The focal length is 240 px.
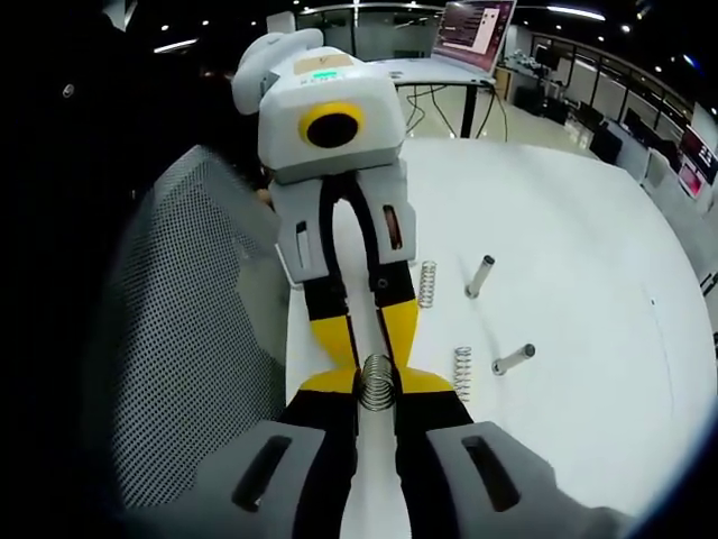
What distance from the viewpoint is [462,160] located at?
0.411 metres

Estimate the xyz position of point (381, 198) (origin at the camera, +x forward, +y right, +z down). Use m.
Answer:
(0.133, 0.008, -0.039)

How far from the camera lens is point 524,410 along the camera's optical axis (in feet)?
0.517

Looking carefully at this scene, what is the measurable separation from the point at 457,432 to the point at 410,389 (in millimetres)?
36

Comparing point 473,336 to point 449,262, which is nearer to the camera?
point 473,336

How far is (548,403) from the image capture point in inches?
6.10

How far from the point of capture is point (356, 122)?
0.085m

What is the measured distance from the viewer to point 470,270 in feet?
0.848

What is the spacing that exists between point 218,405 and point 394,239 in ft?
0.639

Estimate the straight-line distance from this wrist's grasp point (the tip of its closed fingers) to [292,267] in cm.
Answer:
7.6

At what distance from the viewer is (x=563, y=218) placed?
306mm

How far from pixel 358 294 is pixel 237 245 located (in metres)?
0.143

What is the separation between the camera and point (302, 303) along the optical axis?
9.87 inches

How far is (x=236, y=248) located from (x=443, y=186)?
0.314 metres

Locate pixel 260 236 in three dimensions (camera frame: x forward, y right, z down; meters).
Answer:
(0.269, -0.131, -0.037)

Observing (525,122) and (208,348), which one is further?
(525,122)

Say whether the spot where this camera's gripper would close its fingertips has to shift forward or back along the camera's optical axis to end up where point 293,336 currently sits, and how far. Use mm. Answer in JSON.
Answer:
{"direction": "forward", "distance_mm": 103}

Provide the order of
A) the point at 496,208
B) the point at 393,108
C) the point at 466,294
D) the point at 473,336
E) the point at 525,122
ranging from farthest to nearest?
the point at 525,122
the point at 496,208
the point at 466,294
the point at 473,336
the point at 393,108

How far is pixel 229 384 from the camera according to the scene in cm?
16.7

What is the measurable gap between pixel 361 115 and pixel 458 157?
413mm

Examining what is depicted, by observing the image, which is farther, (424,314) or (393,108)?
(424,314)

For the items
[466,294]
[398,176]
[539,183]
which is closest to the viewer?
[398,176]

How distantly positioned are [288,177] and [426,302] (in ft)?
0.586

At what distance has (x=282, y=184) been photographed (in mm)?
126

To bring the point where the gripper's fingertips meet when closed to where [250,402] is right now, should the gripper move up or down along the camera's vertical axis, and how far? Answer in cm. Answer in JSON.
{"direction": "down", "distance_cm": 6.7}

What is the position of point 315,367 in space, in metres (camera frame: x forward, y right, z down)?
(0.206, -0.049, 0.095)

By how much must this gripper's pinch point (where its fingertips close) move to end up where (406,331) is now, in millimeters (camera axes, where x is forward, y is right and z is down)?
(2, 18, -26)
